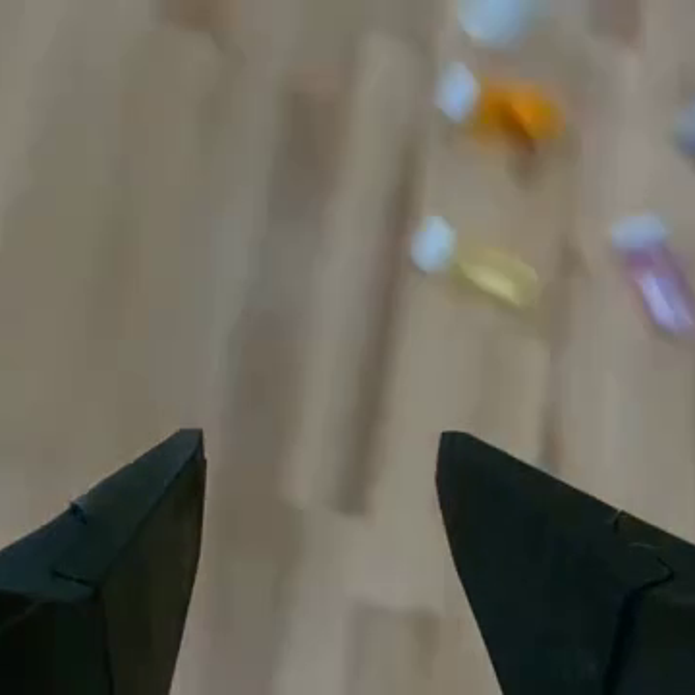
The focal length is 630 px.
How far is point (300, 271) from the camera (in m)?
0.344
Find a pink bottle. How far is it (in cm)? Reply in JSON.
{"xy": [639, 238], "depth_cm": 37.8}
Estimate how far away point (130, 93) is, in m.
0.347
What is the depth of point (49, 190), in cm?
33.0
